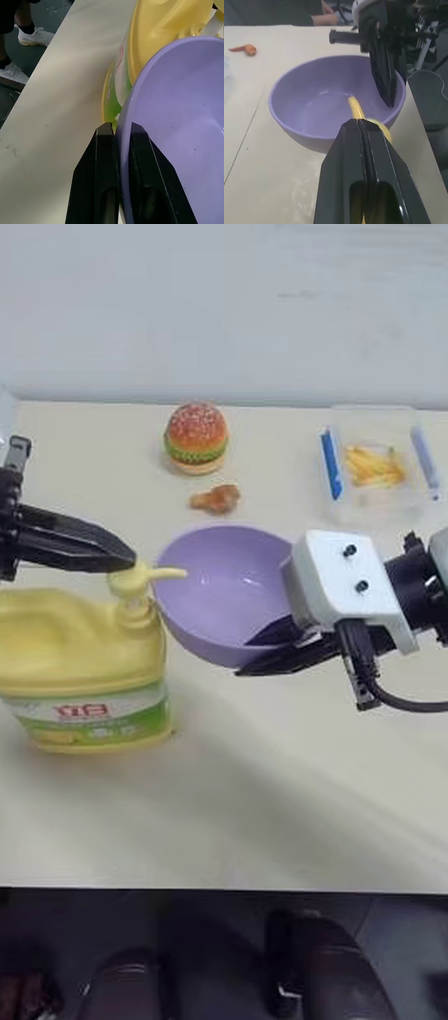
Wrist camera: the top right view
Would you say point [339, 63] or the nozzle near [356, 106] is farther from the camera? point [339, 63]
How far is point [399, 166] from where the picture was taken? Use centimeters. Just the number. 6.3
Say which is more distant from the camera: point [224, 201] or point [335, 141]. point [224, 201]
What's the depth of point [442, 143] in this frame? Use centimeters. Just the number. 48.0
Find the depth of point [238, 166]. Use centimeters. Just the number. 30.6
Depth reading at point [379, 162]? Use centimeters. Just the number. 6.1
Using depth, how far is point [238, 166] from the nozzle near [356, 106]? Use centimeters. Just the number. 25.8
